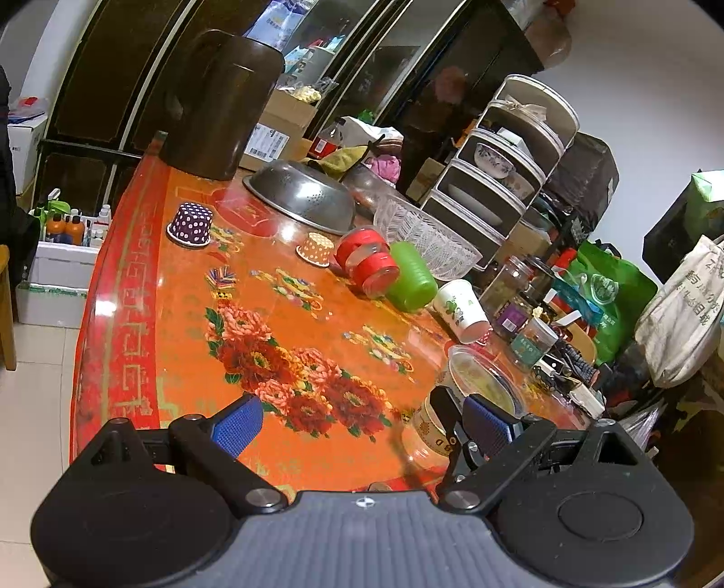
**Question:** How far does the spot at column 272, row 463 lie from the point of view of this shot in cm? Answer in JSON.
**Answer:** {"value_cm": 17.1}

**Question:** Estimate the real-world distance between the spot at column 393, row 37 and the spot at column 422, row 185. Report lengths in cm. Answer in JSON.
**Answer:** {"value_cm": 68.9}

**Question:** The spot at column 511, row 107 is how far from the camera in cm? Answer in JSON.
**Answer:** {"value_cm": 60.3}

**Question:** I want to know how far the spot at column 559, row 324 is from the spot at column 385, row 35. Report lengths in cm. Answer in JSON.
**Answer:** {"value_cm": 124.0}

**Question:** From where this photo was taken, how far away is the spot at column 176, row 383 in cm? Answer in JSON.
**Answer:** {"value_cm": 17.5}

